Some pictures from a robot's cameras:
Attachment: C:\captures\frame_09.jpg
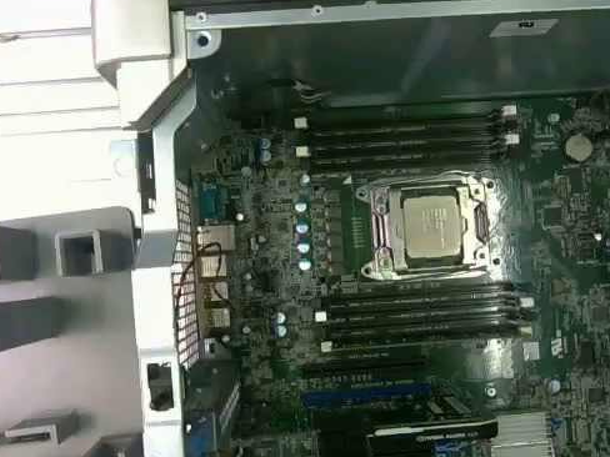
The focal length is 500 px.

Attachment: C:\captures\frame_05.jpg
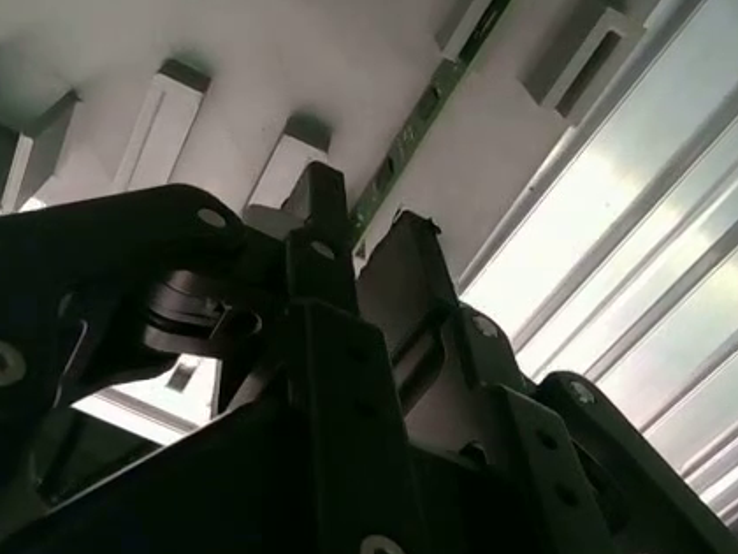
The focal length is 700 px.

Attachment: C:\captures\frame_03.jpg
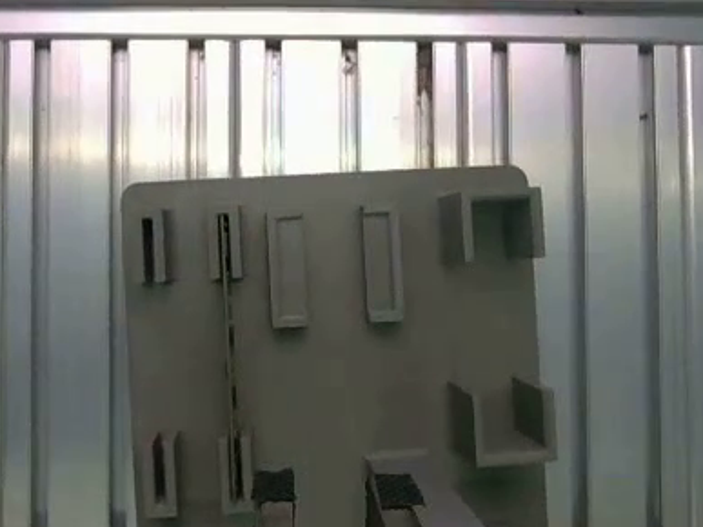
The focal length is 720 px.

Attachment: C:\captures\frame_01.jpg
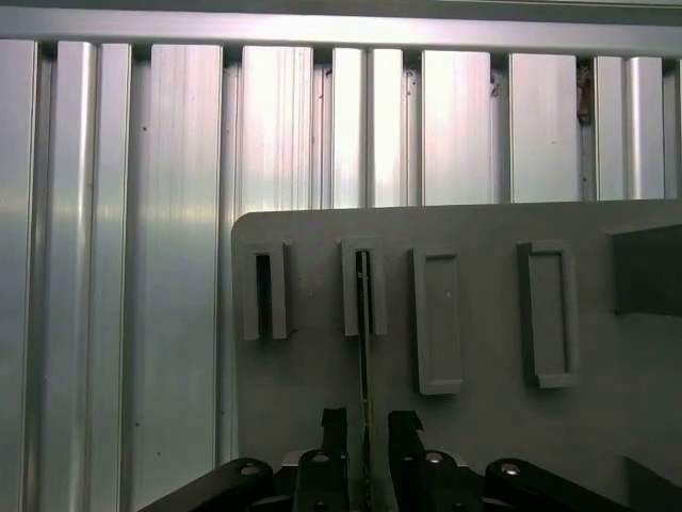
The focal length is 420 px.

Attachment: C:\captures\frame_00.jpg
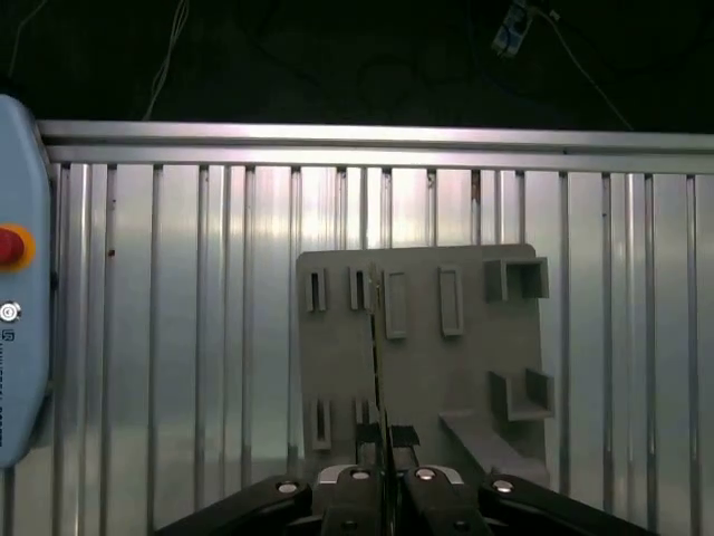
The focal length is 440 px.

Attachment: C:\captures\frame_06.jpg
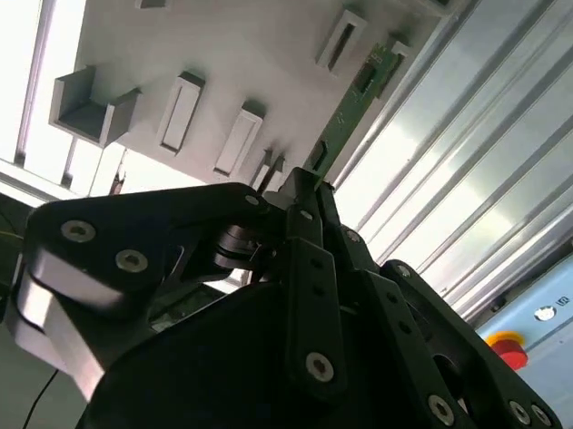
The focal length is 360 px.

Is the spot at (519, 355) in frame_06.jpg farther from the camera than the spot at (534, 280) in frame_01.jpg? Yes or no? yes
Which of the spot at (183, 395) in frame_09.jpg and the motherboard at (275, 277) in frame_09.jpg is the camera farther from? the motherboard at (275, 277) in frame_09.jpg
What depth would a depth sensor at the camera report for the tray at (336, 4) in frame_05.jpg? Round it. approx. 9 inches
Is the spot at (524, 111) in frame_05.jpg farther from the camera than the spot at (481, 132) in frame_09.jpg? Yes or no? no
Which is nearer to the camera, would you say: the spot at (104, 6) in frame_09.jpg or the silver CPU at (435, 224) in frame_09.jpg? the spot at (104, 6) in frame_09.jpg
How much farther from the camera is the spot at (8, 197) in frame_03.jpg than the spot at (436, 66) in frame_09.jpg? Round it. 2 inches
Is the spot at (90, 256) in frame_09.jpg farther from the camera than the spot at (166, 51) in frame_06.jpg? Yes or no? yes
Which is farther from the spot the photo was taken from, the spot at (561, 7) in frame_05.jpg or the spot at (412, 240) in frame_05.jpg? the spot at (561, 7) in frame_05.jpg
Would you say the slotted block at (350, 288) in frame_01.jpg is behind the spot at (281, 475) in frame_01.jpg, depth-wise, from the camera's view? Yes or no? yes
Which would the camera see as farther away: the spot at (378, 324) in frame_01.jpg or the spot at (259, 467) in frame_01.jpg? the spot at (378, 324) in frame_01.jpg
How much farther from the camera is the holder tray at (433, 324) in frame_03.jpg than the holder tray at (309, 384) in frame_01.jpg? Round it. 8 inches
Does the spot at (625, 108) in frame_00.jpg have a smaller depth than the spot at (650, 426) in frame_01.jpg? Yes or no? no
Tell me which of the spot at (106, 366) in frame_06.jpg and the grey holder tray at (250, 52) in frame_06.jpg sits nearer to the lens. the spot at (106, 366) in frame_06.jpg
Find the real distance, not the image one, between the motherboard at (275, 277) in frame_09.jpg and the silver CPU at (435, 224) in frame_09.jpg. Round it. approx. 5 inches
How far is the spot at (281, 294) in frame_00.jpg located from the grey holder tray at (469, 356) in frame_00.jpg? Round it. approx. 7 inches
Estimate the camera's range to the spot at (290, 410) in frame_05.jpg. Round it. approx. 3 inches
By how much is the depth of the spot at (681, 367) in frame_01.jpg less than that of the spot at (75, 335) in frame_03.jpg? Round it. 7 inches
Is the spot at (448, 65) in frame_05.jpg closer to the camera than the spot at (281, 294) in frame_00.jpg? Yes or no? yes
